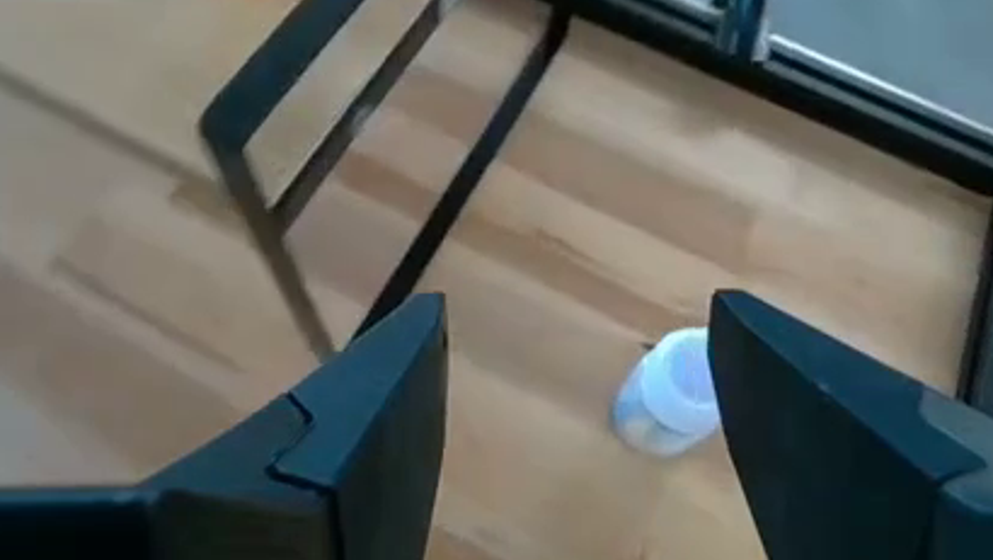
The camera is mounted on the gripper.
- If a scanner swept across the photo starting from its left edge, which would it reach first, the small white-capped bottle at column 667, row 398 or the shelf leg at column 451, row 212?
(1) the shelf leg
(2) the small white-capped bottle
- 1
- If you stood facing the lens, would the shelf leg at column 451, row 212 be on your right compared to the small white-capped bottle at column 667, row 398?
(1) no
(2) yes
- 2
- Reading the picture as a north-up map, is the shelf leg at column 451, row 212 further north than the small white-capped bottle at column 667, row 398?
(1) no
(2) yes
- 2
